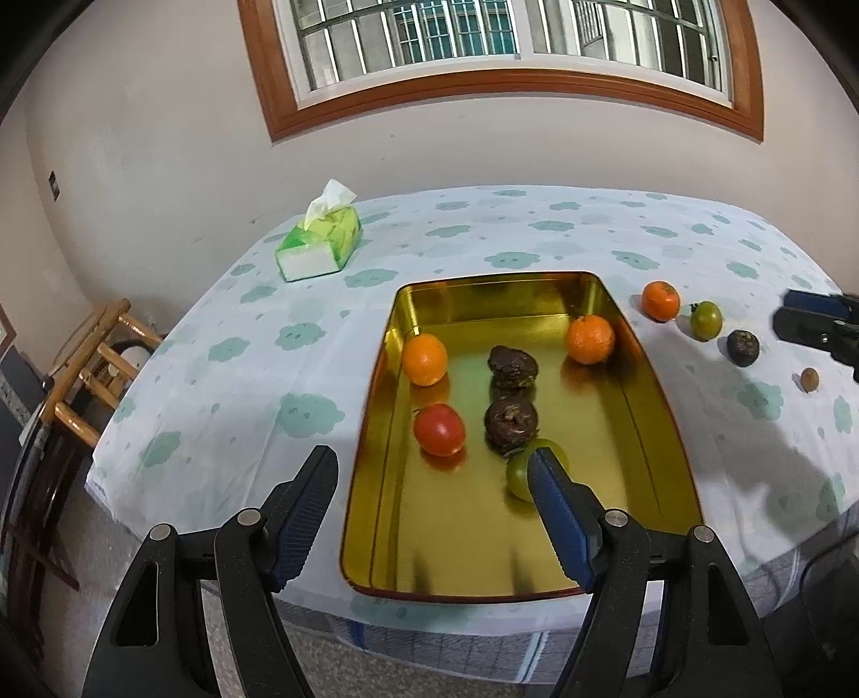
With one ping from a sonar on the camera, would it pick up the echo off the green tissue pack at (317, 248) after the one off the red tomato at (439, 430)? Yes
Is the list [the green tomato at (705, 313), the red tomato at (439, 430)] already sorted by image x from largest to smallest, with x growing rightward? Yes
If the green tissue pack at (317, 248) and the green tomato at (705, 313) were swept rightward together in the camera's view, which of the green tissue pack at (317, 248) or the green tomato at (705, 313) would be at the back, liable to be bumped from behind? The green tissue pack
Judging sizes from this photo as if everything were the same distance away, would you overestimate or underestimate the size of the green tissue pack at (317, 248) relative to the red tomato at (439, 430)? Underestimate
If the photo is revealed on screen with an upward wipe, which of the red tomato at (439, 430) or the green tomato at (705, 313) shows up first? The red tomato
If you swept your eyes up from the bottom edge of the picture, which of the red tomato at (439, 430) or the green tomato at (705, 313) would you come to first? The red tomato
